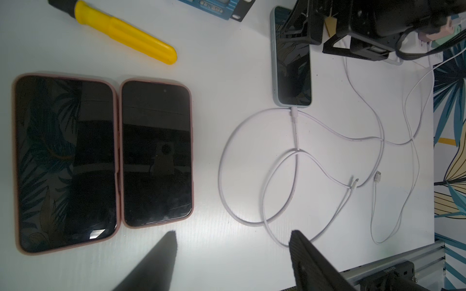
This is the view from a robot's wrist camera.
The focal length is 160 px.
- Project the fingertip-to-phone seen at (292, 89) vector onto the approach axis: how long is it?
- 21.0 centimeters from the fingertips.
- Project the fingertip-to-yellow-handled screwdriver vector onto the approach axis: how long is it?
- 13.6 centimeters from the fingertips.
- lateral delta fingertips to the phone seen at (292, 89)
- 9.7 centimeters right, roughly.
